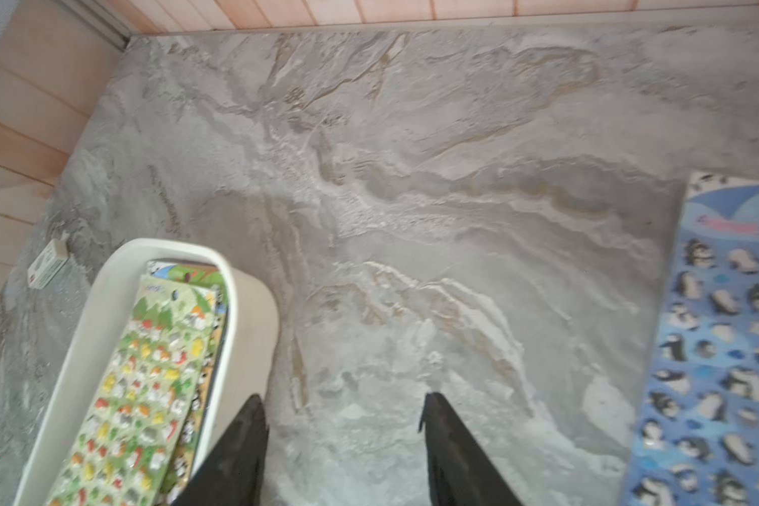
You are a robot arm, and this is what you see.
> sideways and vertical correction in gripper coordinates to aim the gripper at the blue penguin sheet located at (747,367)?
right: 0.178m, down: 0.035m
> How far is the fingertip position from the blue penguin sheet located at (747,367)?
about 0.187m
